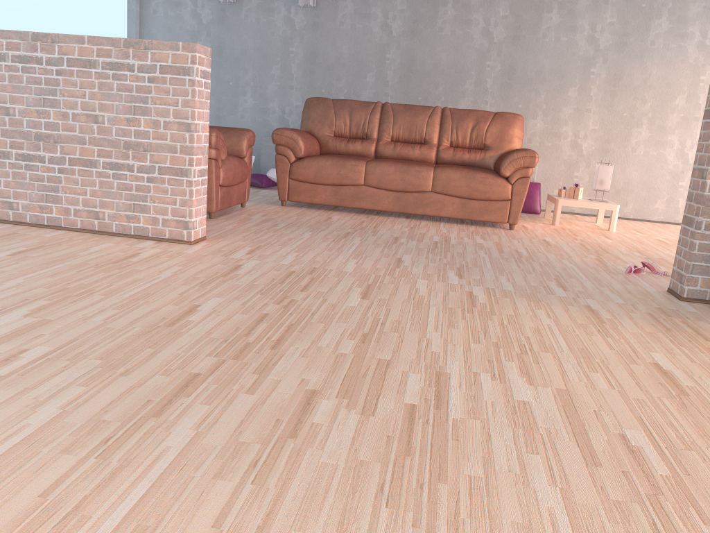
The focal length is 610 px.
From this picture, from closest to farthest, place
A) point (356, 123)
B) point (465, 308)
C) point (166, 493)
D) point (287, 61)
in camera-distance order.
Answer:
point (166, 493), point (465, 308), point (356, 123), point (287, 61)

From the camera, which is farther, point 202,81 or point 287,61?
point 287,61

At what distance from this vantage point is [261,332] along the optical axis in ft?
6.85

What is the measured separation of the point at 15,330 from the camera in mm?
1916

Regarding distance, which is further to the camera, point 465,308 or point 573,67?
point 573,67

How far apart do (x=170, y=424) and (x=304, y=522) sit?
47 cm

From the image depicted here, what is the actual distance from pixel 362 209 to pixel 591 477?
4.31m

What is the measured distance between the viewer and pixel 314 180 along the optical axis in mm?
5134

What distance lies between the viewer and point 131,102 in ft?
10.7

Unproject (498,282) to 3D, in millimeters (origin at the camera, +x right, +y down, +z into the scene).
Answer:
(731, 79, 3126)

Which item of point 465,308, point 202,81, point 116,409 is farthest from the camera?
point 202,81

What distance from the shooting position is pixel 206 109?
3.38 m

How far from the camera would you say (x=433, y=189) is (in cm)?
502

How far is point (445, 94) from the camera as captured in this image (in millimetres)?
6517

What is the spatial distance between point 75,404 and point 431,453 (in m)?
0.85

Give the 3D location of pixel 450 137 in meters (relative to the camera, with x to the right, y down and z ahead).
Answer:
(0.87, -1.17, 5.59)

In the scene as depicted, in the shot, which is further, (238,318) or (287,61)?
(287,61)

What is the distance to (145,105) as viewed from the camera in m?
3.27

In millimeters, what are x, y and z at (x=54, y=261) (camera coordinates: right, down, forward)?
(-1362, -24, 2787)

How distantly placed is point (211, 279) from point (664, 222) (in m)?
5.41

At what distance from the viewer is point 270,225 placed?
4.22m

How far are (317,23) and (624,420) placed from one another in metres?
5.88

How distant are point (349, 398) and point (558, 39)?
225 inches
